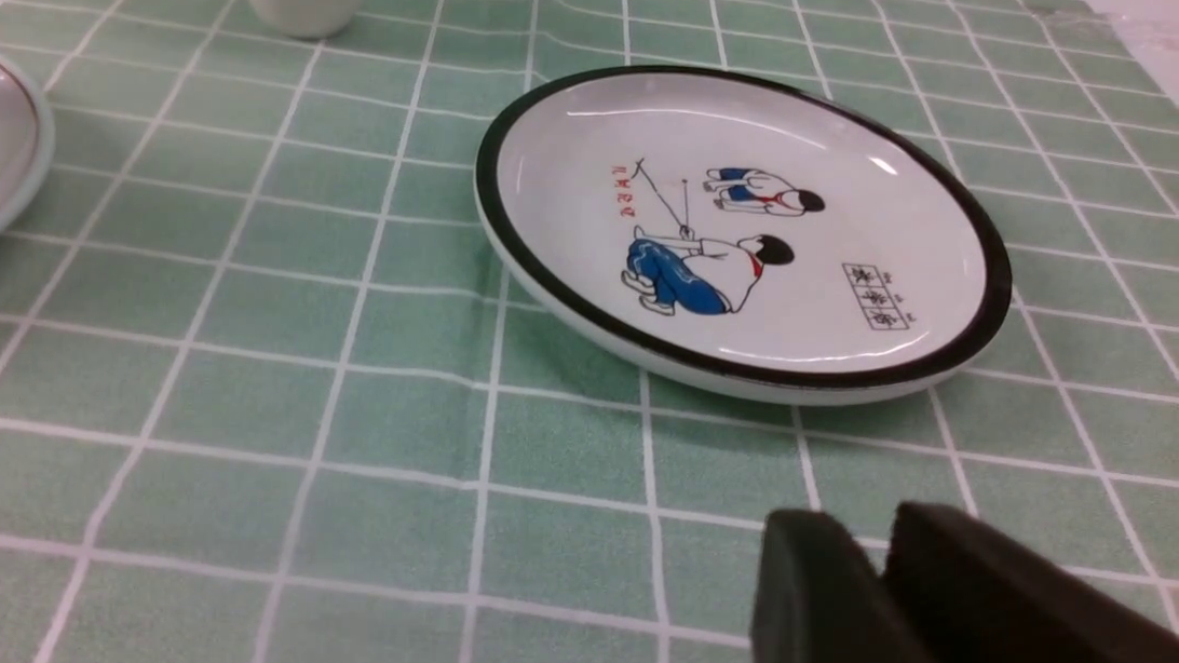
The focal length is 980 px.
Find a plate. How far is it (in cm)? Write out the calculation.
Pixel: (734, 230)
Endpoints: (478, 161), (1006, 312)
Span in the image = sqrt((1006 - 478)^2 + (312 - 161)^2) = 549 px
Actual span ≈ 19.1 cm
Distance = focal length * actual span / span in the image = 980 * 19.1 / 549 = 34.1 cm
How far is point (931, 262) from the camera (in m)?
0.37
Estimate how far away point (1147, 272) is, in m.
0.40
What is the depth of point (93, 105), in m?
0.39
